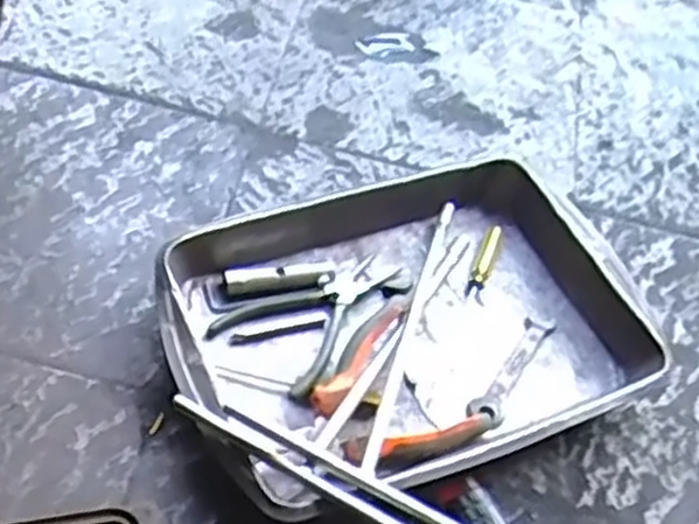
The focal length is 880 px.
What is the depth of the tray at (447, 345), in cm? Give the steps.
Opposite edges: (179, 391), (617, 257)
Actual span ≈ 35.4 cm
Apparent span = √((617 - 179)² + (391 - 257)²) = 458 px
Depth = focal length × actual span / apparent span = 880 × 35.4 / 458 = 68.0 cm
